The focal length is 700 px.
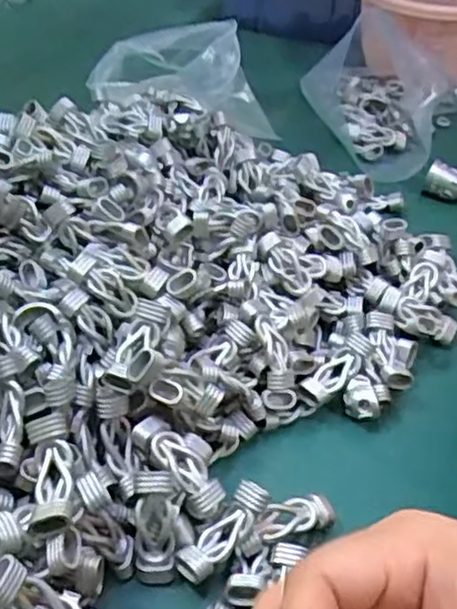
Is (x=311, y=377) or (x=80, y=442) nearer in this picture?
(x=80, y=442)

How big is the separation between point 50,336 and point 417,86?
0.406m

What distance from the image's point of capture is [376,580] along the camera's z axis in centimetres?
20.4

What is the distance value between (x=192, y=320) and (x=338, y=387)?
8.0 centimetres

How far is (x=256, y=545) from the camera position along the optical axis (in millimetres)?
283

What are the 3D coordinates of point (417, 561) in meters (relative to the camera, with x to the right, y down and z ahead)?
(0.056, 0.076, 0.207)

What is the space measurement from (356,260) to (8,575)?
0.831ft

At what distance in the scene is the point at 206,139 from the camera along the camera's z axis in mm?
449

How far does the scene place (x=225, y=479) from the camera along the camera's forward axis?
1.044ft

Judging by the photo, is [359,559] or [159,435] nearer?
[359,559]

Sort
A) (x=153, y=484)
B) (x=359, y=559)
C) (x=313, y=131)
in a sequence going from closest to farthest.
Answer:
(x=359, y=559), (x=153, y=484), (x=313, y=131)

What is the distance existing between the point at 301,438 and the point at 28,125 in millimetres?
221

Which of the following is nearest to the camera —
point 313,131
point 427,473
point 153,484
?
point 153,484

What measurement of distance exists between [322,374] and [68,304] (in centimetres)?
12.9

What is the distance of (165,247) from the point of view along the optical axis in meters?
0.358

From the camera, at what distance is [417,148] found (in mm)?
547

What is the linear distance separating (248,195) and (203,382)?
6.28 inches

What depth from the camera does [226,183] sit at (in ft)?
1.396

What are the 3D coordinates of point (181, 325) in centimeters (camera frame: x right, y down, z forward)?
(-2.2, 1.0, 33.4)

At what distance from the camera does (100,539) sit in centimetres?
26.7

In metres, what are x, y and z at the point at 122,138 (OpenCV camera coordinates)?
(-0.064, -0.100, 0.423)

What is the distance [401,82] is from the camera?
0.595 m

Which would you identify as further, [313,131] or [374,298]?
[313,131]
